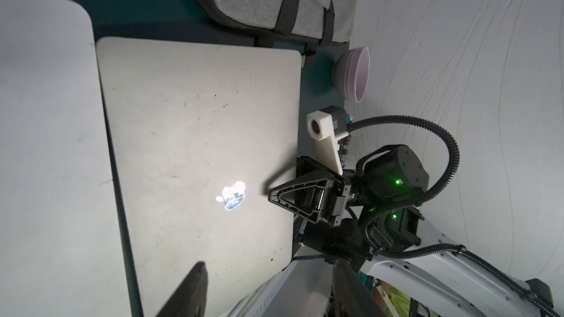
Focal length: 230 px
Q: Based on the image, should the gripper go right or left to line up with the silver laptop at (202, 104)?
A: left
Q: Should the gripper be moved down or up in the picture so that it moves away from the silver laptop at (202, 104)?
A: down
